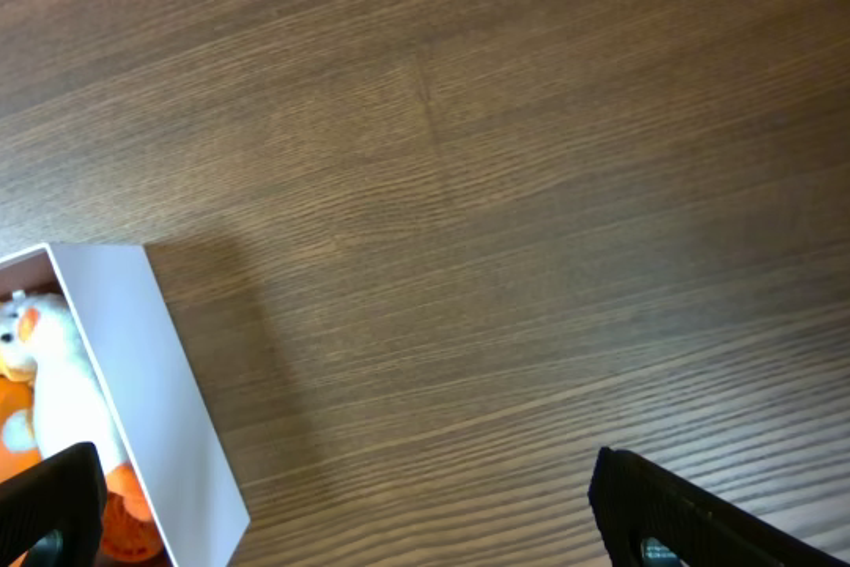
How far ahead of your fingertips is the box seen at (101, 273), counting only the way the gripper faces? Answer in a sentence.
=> The box seen at (101, 273) lies ahead of the gripper tips, along the gripper axis, by 16.9 cm.
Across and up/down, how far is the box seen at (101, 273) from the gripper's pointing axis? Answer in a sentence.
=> The sideways and vertical offset from the gripper's axis to the box seen at (101, 273) is 13.6 cm to the left and 3.5 cm down.
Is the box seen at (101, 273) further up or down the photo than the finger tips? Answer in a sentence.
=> The box seen at (101, 273) is further up in the photo.
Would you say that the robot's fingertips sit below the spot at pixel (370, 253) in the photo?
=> Yes.
